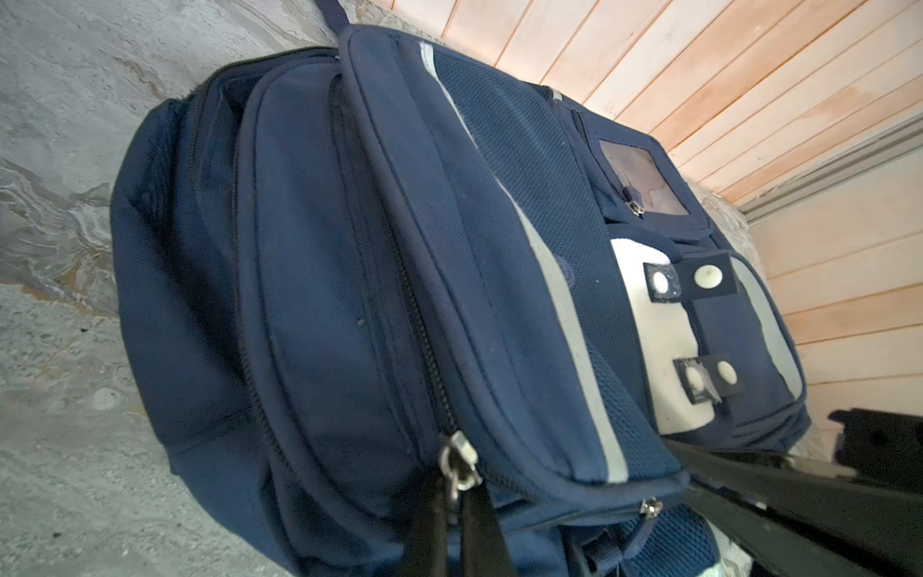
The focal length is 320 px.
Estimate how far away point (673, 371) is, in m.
0.19
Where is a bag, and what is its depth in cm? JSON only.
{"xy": [424, 267], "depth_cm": 9.4}
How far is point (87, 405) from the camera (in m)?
0.16
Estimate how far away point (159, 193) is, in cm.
16.0
